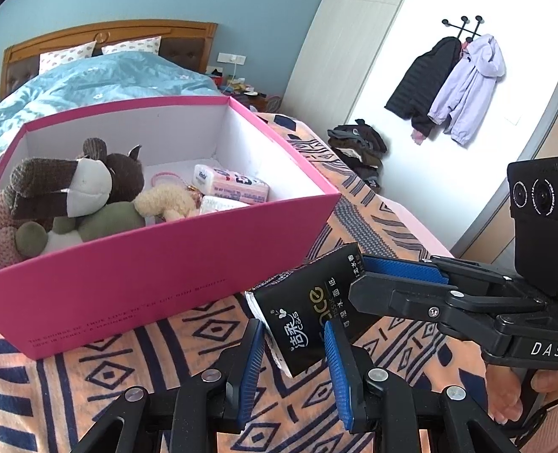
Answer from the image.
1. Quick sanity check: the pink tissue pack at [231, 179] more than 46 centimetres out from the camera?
No.
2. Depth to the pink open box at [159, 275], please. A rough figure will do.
16 centimetres.
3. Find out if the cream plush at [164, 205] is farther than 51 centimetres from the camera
No.
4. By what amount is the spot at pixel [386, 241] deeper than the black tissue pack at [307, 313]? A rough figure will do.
26 centimetres.
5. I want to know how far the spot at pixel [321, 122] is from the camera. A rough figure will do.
202 centimetres.
